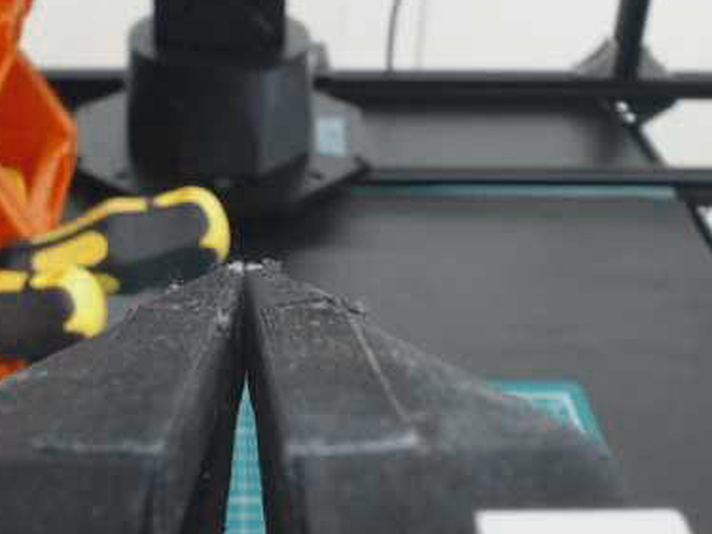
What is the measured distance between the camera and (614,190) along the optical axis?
0.837m

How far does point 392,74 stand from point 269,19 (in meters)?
0.205

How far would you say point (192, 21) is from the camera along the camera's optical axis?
2.481 feet

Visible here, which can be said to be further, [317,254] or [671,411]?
[317,254]

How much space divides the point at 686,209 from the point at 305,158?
257mm

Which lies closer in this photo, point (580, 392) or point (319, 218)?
point (580, 392)

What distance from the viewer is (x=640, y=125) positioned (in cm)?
94.0

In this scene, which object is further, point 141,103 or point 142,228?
point 141,103

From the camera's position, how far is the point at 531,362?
14.6cm

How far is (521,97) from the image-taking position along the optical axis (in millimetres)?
960

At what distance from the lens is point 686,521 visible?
0.135m

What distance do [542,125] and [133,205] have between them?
57.7 centimetres

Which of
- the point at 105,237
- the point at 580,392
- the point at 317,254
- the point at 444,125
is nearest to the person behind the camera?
the point at 580,392

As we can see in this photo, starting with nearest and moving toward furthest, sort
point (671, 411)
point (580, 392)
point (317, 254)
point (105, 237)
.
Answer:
point (671, 411), point (580, 392), point (105, 237), point (317, 254)

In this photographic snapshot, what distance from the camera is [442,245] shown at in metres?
0.764

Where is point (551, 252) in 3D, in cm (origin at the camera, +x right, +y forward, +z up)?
(12.2, 76.5, 0.9)

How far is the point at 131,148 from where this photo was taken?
0.799m

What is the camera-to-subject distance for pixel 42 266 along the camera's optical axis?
0.381m

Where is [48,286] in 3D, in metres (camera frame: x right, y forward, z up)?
(-0.095, 0.366, -0.006)

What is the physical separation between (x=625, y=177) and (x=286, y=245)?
247 millimetres

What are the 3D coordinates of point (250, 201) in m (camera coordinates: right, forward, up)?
(-0.067, 0.762, 0.041)

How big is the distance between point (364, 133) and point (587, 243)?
0.580ft

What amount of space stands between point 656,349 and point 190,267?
0.291m
